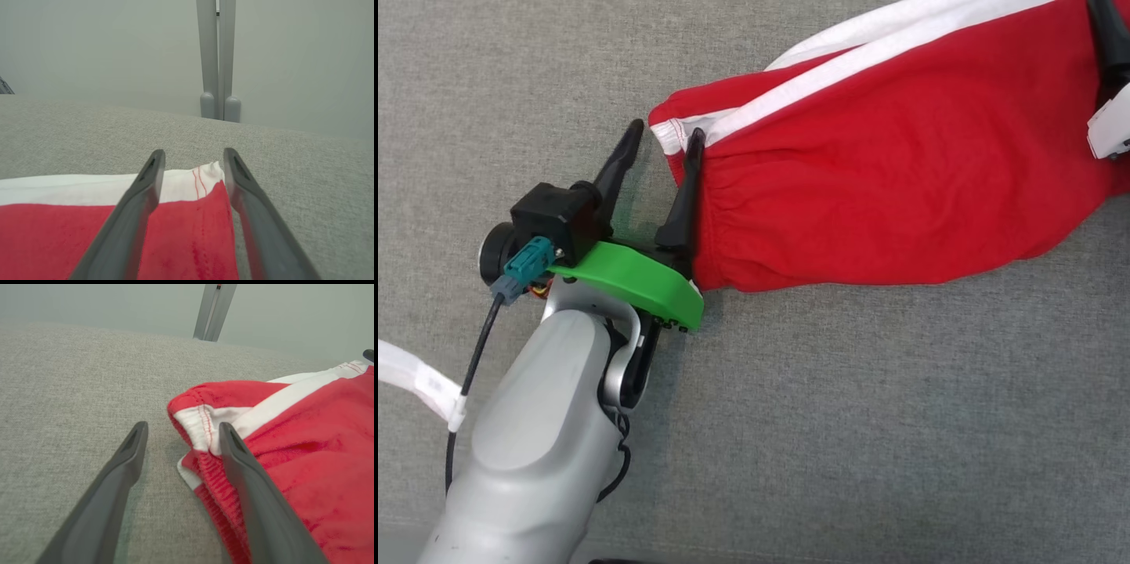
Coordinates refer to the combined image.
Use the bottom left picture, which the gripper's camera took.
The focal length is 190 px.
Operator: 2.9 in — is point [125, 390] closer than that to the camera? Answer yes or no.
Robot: no
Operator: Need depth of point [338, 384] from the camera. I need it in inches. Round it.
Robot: roughly 6 in
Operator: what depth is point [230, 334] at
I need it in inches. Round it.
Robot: roughly 22 in
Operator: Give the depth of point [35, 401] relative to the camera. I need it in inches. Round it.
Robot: roughly 5 in
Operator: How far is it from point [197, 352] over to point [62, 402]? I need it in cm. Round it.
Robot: roughly 16 cm
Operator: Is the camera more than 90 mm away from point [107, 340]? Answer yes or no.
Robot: yes
